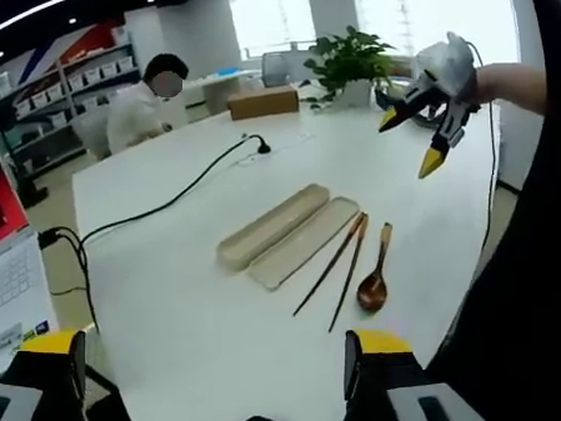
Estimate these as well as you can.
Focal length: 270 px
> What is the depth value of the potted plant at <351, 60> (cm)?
97.2 centimeters
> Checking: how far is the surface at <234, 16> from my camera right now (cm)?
357.2 centimeters
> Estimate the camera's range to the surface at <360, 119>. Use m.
0.936 meters
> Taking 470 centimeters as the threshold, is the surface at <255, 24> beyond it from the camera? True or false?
false
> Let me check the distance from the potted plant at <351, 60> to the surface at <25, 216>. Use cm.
119.3 centimeters
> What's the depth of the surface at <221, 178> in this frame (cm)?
63.5 centimeters
